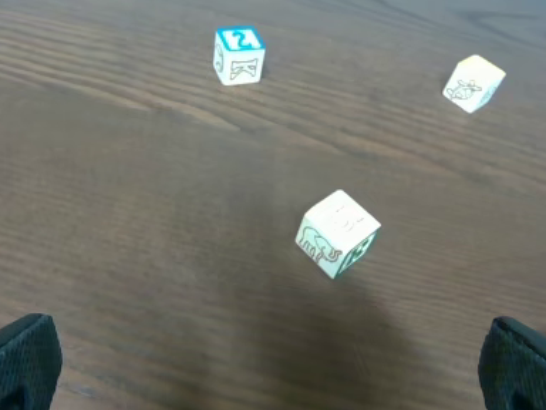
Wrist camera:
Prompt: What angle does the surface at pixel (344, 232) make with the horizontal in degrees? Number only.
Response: 3

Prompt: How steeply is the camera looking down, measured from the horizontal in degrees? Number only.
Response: 51

